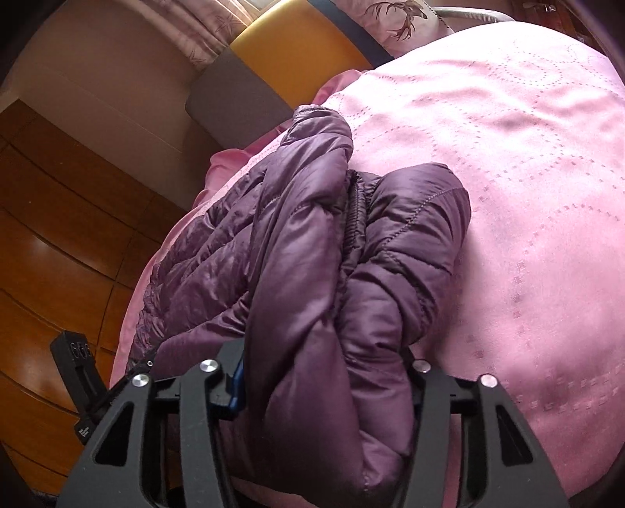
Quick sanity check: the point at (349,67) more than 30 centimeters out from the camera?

Yep

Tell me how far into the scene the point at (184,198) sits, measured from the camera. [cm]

163.0 centimeters

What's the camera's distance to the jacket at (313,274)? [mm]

84 millimeters

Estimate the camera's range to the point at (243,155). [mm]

980 millimeters

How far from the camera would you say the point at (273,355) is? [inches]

3.0 inches

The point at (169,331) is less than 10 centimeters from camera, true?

Nope

